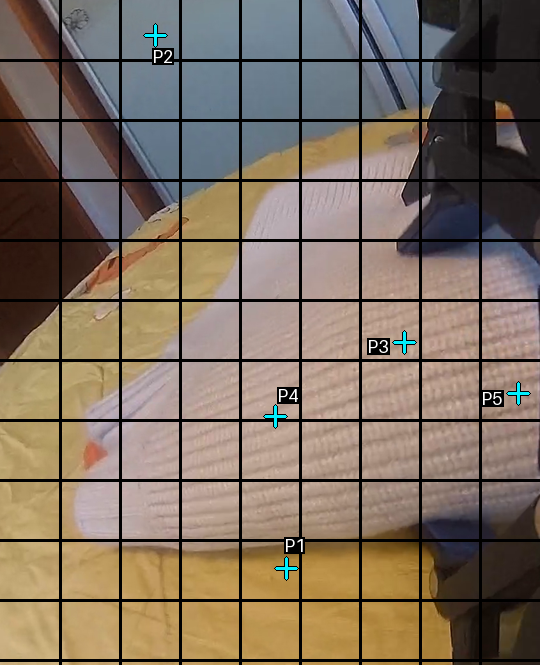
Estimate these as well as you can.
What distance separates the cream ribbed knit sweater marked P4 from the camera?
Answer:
13.7 cm
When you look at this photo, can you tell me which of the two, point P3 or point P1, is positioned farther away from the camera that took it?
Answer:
Point P1
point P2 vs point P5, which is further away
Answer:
Point P2
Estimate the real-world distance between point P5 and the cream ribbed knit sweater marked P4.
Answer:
6.8 cm
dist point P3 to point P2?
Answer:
131.3 cm
